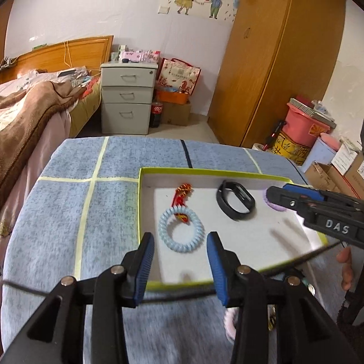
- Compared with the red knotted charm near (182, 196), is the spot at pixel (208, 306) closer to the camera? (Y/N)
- Y.
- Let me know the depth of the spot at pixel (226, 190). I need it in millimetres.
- Approximately 270 mm.
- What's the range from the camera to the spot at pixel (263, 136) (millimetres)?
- Approximately 1069 mm.
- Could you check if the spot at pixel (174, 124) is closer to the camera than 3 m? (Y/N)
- Y.
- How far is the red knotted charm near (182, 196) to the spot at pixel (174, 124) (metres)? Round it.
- Approximately 1.47 m.
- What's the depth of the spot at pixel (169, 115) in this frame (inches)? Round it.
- Approximately 59 in.
